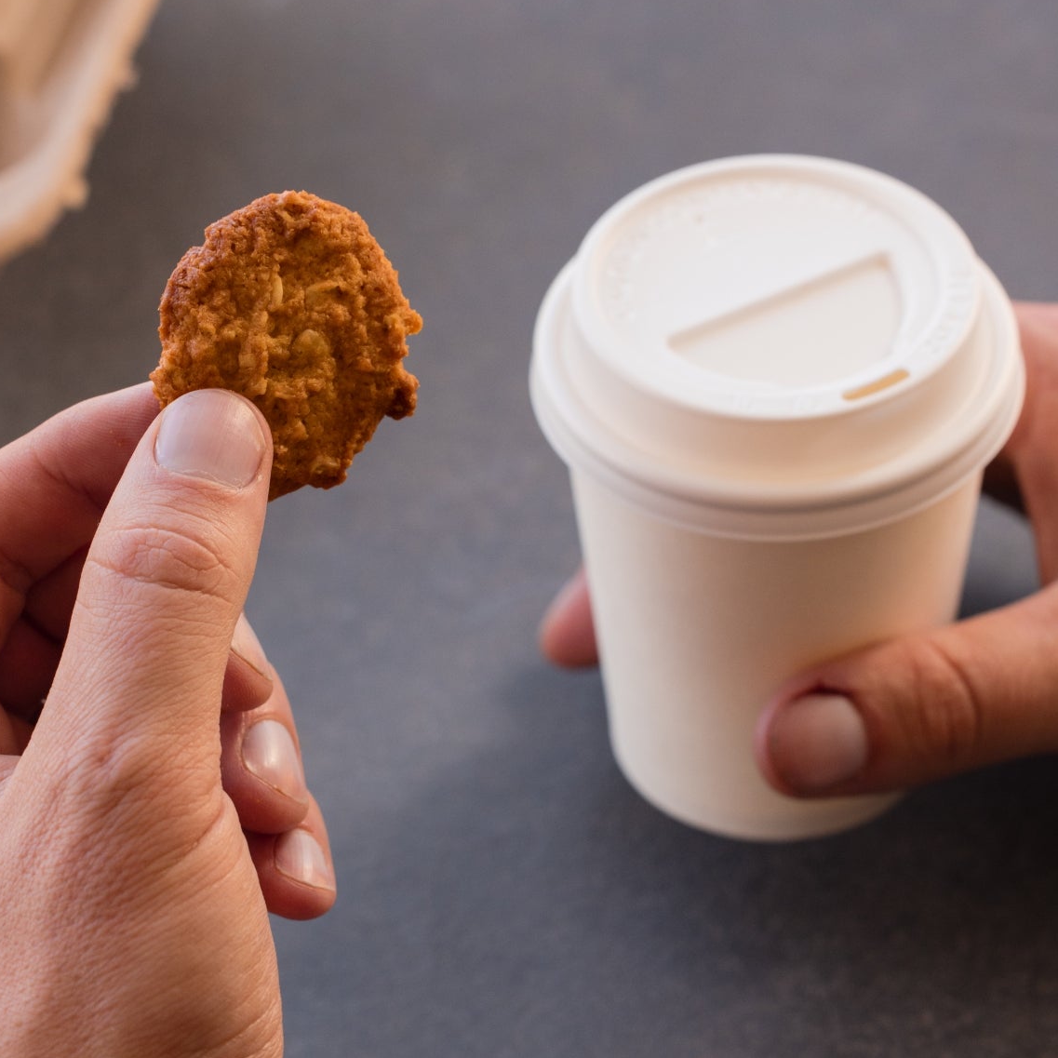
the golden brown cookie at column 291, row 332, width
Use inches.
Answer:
1.7 in
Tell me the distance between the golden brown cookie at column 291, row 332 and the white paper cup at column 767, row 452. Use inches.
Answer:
3.5 in
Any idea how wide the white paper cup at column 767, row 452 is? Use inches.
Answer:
3.2 in
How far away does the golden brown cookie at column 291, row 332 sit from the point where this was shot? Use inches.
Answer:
15.6 in
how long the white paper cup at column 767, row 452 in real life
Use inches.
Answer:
4.8 in
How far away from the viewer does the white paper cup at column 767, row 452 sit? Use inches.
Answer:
17.1 in
